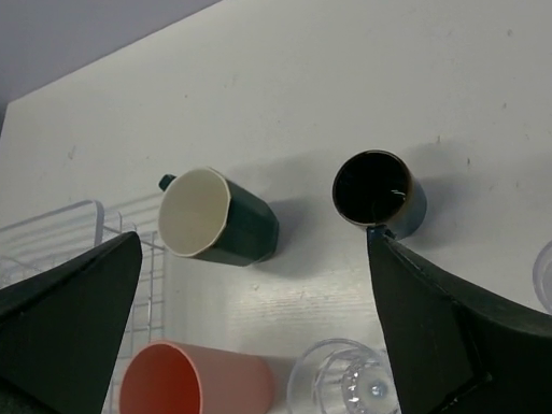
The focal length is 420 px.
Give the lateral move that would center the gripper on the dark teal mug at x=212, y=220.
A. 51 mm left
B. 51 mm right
A
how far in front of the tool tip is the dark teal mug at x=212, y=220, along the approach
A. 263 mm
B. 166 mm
B
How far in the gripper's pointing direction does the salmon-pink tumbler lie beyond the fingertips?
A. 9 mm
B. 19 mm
B
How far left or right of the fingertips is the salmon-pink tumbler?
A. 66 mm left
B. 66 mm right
A
